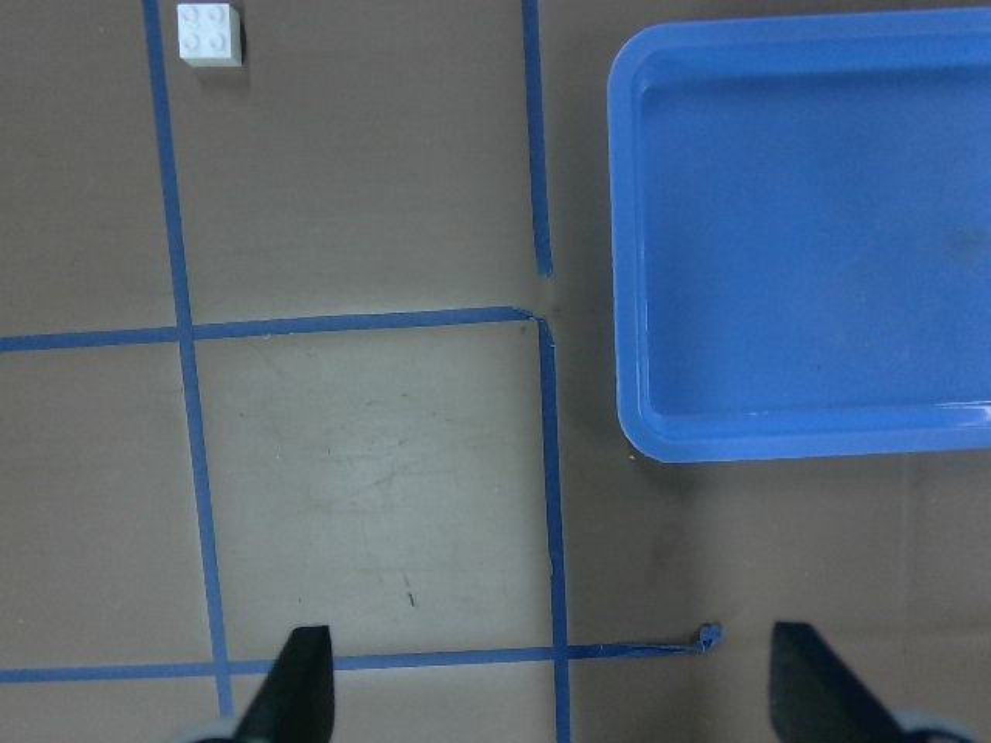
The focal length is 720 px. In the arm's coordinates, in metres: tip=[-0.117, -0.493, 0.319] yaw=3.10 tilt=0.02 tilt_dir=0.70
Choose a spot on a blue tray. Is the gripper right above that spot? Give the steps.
Blue tray: pixel (799, 161)
Spot straight below the gripper: (526, 399)
Gap right in the image ≈ 0.177 m
Gap up in the image ≈ 0.154 m
Image right, in the arm's axes = (cos(yaw), sin(yaw)) = (cos(3.10), sin(3.10)) = (-0.999, 0.042)
Image up, in the arm's axes = (-sin(yaw), cos(yaw)) = (-0.042, -0.999)
Move = gap right × image right + gap up × image up = 0.177 × (-0.999, 0.042) + 0.154 × (-0.042, -0.999) = (-0.183, -0.146) m
New position = tip + move = (-0.117, -0.493) + (-0.183, -0.146) = (-0.300, -0.639) m
Distance to move = √((-0.183)² + (-0.146)²) = 0.234 m
Lined up (within 0.02 m)? 0.234 ≥ 0.02, so no
